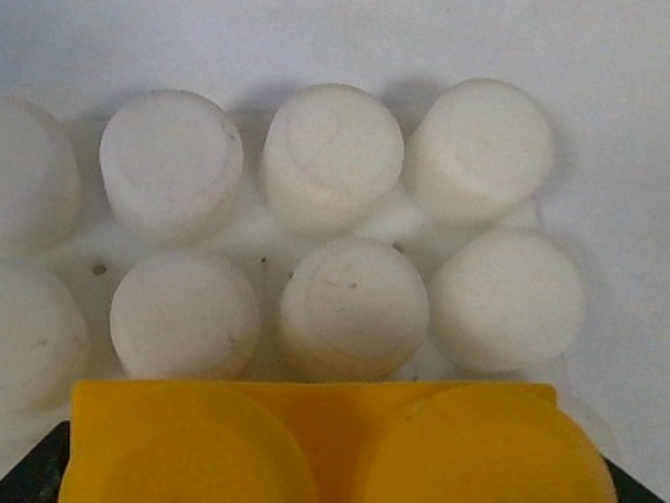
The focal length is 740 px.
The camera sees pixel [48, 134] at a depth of 0.131 meters.
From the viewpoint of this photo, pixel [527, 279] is 0.147 meters away.
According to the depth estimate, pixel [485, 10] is 0.202 meters from the camera.
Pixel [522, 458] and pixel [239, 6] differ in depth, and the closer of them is pixel [522, 458].
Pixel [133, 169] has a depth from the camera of 0.133 meters.
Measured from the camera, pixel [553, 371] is 0.154 meters away.
